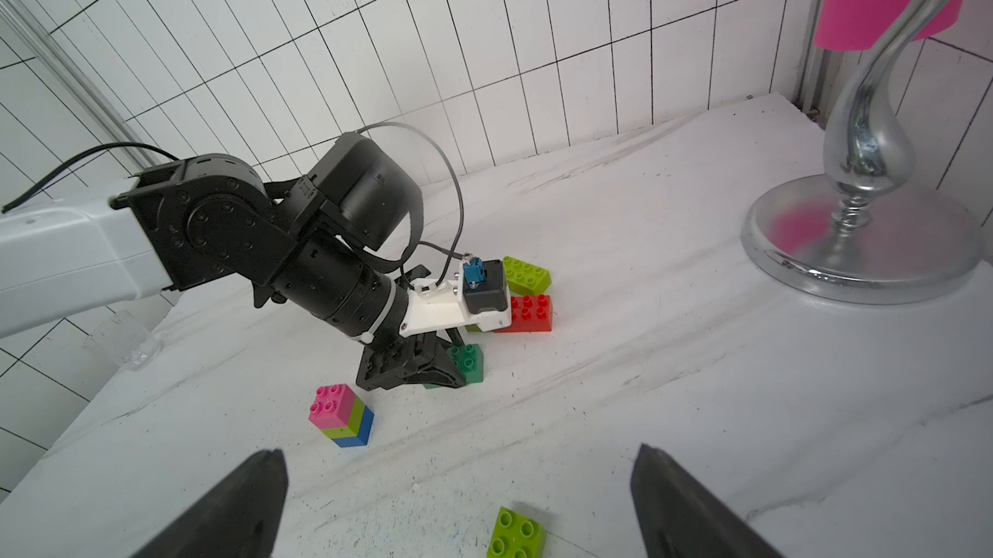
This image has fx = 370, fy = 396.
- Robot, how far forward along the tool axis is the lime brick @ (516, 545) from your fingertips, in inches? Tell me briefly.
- 3.2 inches more.
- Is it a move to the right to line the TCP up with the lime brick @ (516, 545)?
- Yes.
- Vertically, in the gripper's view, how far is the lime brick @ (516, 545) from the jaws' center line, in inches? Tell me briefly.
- 7.4 inches down relative to the gripper axis.
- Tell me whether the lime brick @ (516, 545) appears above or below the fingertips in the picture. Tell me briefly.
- In the picture, the lime brick @ (516, 545) is below the fingertips.
